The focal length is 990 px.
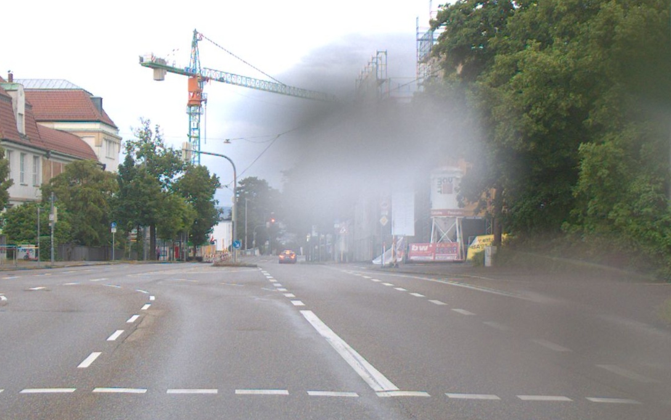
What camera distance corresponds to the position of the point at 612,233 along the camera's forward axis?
35599 millimetres

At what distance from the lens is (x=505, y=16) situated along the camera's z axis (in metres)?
44.8

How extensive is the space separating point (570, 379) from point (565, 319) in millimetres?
8383

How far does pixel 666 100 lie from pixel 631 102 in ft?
5.38

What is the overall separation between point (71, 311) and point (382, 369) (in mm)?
9905

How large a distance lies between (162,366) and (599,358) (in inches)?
234

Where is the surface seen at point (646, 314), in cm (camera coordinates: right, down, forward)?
(643, 207, 2120)

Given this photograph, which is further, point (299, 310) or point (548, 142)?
point (548, 142)

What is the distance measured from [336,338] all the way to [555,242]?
3070 centimetres

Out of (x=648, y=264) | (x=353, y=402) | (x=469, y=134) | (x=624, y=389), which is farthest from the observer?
(x=469, y=134)

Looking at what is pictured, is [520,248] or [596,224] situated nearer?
[596,224]

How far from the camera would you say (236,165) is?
54.0 m

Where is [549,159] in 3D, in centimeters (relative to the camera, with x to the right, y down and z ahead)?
(833, -188, 3975)

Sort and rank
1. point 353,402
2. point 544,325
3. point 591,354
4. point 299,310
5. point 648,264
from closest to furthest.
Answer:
point 353,402 → point 591,354 → point 544,325 → point 299,310 → point 648,264

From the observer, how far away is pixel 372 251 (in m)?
73.2

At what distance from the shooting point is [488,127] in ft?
138

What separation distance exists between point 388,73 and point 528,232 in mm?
26056

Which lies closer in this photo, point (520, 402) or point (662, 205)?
point (520, 402)

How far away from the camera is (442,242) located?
235ft

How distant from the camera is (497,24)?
49.6 m

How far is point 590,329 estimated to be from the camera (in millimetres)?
17889

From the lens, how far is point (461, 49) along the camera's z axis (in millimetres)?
46008

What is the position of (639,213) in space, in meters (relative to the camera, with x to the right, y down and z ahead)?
(10.88, 0.12, 36.74)
